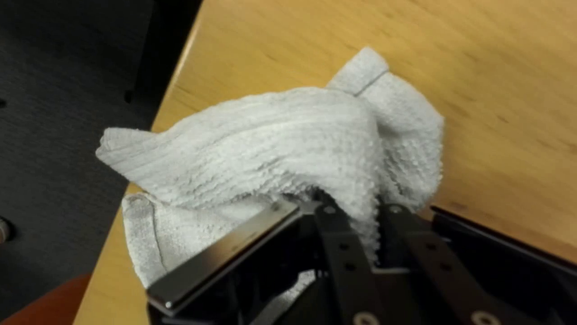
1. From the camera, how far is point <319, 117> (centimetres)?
14.4
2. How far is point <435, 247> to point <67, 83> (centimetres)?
104.9
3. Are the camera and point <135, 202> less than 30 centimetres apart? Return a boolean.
True
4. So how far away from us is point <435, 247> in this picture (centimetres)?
10.2
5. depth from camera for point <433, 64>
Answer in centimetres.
16.8
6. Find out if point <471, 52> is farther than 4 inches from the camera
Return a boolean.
True
